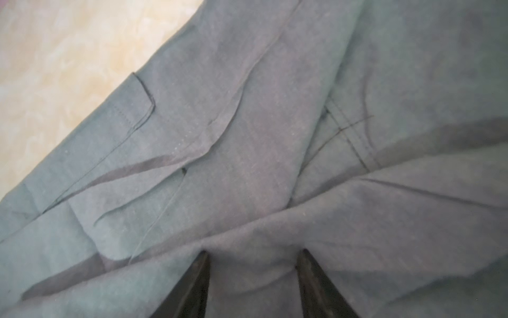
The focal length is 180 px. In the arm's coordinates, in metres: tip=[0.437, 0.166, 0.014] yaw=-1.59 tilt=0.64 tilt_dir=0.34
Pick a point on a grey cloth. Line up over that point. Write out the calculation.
Grey cloth: pixel (309, 124)
Where the gripper would land: (250, 261)
Gap right in the picture ≈ 0.033 m
Gap up in the picture ≈ 0.068 m
Picture right, in the arm's axes = (cos(yaw), sin(yaw)) = (cos(-1.59), sin(-1.59)) = (-0.019, -1.000)
Picture up, in the arm's axes = (-sin(yaw), cos(yaw)) = (1.000, -0.019)
Move = gap right * picture right + gap up * picture up = 0.033 * (-0.019, -1.000) + 0.068 * (1.000, -0.019) = (0.067, -0.034) m
Target = tip + move = (0.437, 0.166) + (0.067, -0.034) = (0.504, 0.132) m
Distance to move = sqrt(0.067^2 + (-0.034)^2) = 0.075 m
Lined up before moving (within 0.02 m)? 0.075 >= 0.02, so no
